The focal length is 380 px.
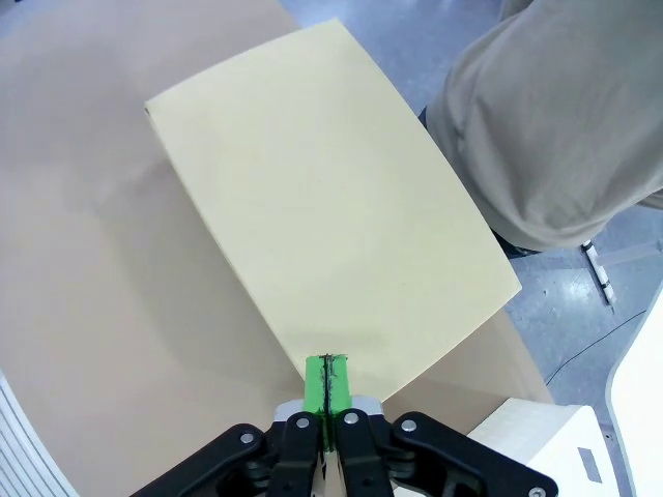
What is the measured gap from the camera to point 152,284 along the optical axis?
40.9 cm

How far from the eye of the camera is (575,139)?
1.146 ft

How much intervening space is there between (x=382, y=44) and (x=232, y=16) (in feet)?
3.693

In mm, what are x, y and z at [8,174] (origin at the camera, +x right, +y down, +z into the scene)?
(-510, -139, 443)

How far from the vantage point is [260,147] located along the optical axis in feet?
0.944

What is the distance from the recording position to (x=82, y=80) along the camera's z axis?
18.03 inches

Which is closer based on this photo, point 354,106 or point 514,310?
point 354,106

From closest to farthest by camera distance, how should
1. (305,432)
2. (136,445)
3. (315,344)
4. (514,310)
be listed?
(305,432)
(315,344)
(136,445)
(514,310)

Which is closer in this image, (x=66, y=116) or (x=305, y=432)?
(x=305, y=432)

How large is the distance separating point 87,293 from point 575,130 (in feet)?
2.017

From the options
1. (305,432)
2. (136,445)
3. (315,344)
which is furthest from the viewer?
(136,445)

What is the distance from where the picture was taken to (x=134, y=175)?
429mm

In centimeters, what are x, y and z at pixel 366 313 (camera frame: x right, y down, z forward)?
(3.0, 3.9, 27.8)

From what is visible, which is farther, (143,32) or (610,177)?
(143,32)

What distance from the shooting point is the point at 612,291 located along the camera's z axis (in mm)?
1331

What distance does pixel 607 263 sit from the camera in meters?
1.333

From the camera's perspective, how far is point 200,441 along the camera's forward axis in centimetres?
38.3

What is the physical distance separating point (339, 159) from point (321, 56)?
0.100 meters

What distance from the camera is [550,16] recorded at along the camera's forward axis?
303 mm

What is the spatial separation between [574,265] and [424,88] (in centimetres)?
95.8

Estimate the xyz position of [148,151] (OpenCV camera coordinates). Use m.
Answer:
(-0.225, -0.139, 0.432)

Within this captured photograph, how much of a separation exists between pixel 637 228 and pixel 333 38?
183.5 cm

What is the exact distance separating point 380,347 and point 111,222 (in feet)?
1.187
